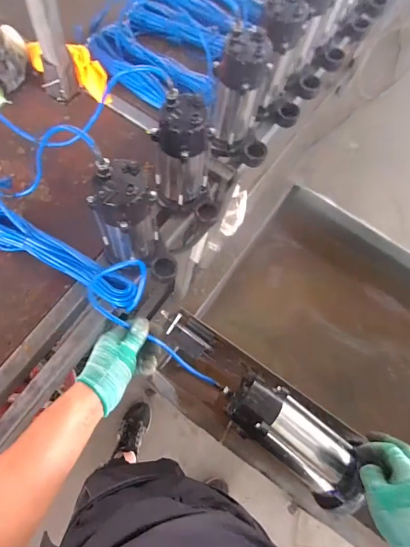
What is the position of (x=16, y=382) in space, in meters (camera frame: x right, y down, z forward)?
(-0.362, 0.210, 0.609)

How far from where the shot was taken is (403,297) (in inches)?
38.16

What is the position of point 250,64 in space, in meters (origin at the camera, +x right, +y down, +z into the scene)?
(0.078, -0.372, 0.656)

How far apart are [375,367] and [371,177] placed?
137.1 centimetres

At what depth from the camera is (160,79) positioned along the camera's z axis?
878 mm

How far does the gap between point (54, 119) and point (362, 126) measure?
1.67 m

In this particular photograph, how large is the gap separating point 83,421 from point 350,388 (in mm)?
745

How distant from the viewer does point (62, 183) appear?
77.3 centimetres

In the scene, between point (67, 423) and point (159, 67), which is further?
point (159, 67)

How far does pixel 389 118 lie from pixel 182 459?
1.92 metres

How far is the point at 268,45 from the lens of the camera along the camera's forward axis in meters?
0.67

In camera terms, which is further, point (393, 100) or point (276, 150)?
point (393, 100)

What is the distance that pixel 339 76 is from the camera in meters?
1.91

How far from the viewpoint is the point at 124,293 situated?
65.8 cm

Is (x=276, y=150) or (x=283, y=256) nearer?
(x=283, y=256)

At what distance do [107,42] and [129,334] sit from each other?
782 millimetres

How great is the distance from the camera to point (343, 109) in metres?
1.94

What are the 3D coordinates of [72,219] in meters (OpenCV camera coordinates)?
(-0.316, -0.125, 0.796)

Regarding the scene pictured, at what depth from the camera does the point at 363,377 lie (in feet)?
2.99

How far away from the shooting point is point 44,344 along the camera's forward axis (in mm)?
639

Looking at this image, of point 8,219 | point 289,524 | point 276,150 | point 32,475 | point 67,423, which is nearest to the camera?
point 32,475

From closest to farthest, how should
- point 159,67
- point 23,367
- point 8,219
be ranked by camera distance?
1. point 23,367
2. point 8,219
3. point 159,67

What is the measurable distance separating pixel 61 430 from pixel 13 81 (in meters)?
0.85
